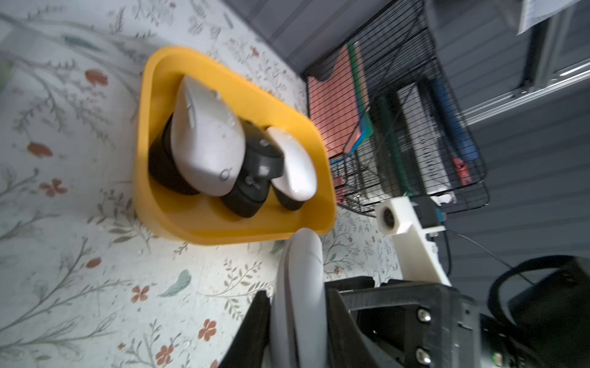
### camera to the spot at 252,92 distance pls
Approximately 23.3 cm.

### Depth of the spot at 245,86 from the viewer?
Approximately 22.4 cm.

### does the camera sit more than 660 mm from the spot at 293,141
No.

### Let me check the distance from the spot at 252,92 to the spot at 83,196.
Approximately 17.2 cm.

